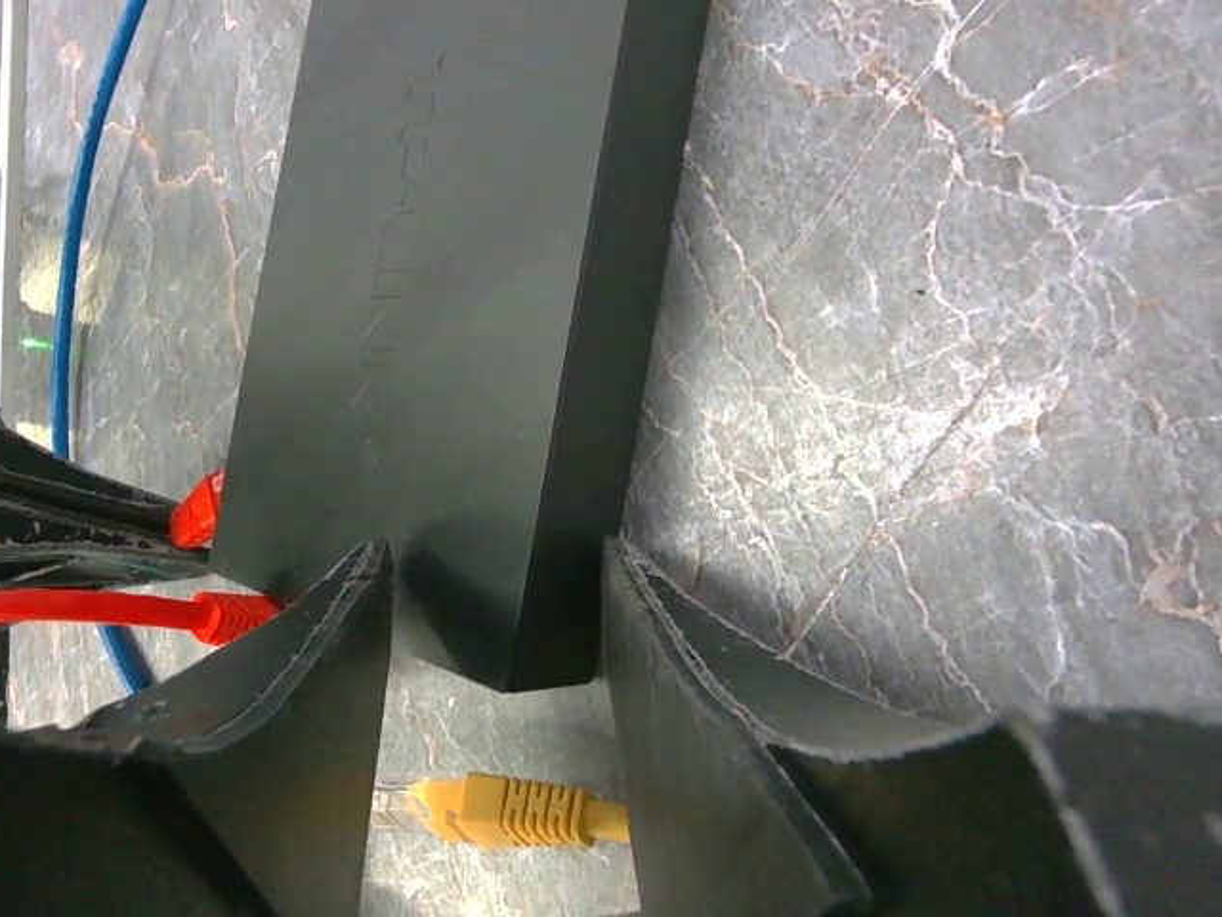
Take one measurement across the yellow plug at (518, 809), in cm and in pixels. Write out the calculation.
Physical span ≈ 1.1 cm
Endpoints: (518, 780), (518, 847)
Span in pixels = 847 - 780 = 67 px
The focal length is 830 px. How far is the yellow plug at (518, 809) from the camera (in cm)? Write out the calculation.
Depth = focal length × physical span / span in pixels = 830 × 1.1 / 67 = 13.6 cm
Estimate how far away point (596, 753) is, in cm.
15.2
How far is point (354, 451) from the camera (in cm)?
16.9
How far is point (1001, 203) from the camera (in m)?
0.119
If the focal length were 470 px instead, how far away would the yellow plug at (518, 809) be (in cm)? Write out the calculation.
Depth = focal length × physical span / span in pixels = 470 × 1.1 / 67 = 7.7 cm
